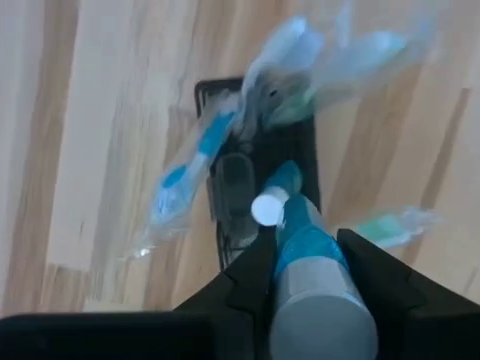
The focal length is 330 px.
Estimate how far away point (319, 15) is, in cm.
28.7
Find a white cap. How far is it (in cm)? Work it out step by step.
Pixel: (267, 208)
Endpoints: (261, 224), (275, 186)
Size in pixels = √((275 − 261)² + (224 − 186)²) = 40 px
Real size ≈ 2.8 cm
Depth = focal length × real size ÷ size in pixels = 330 × 2.8 ÷ 40 = 23.1 cm
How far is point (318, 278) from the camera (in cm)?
6.9
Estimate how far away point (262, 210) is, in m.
0.220
